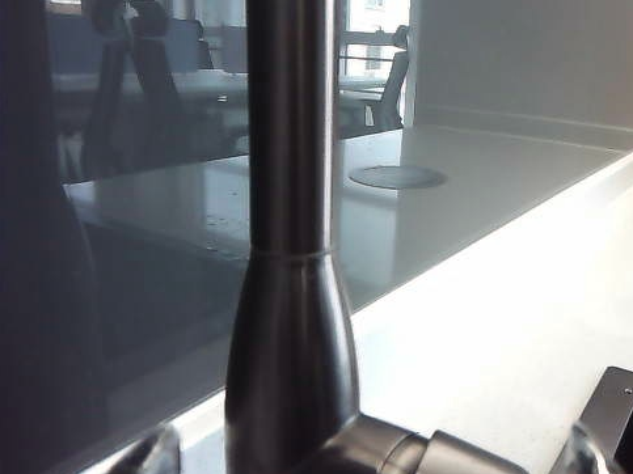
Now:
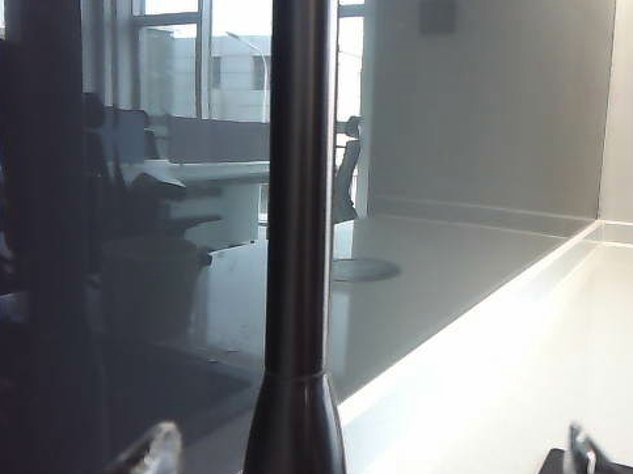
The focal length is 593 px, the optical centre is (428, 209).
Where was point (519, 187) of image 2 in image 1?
[580, 87]
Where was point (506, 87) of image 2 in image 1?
out of view
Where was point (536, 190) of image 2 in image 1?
[599, 93]
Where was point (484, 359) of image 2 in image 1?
[534, 271]
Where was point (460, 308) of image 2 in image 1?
[509, 215]
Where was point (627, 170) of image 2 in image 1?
out of view
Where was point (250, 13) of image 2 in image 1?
out of view
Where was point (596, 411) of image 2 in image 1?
out of view
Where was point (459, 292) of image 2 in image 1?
[508, 198]
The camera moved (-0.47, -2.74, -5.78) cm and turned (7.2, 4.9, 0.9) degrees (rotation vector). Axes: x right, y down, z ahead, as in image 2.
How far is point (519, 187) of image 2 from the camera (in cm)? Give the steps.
In image 1: (580, 87)
Lens distortion: small
Without the rotation = (580, 87) rotated by (-7.2, -4.9, -0.9) degrees = (523, 163)
Disparity in y = 163 - 187 = -24 px
Pixels from centre = 163 - 209 = -46 px
Depth = (focal length * move down - pixels from centre * move ahead) / disparity = (593 * (-2.74) - (-46) * (-5.78)) / (-24) = (-1624.82 - 265.88) / (-24) = -1890.7 / (-24) = 78.8 cm
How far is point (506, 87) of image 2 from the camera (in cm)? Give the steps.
In image 1: out of view, so can't triangulate
Depth by eye: about 69.9 cm
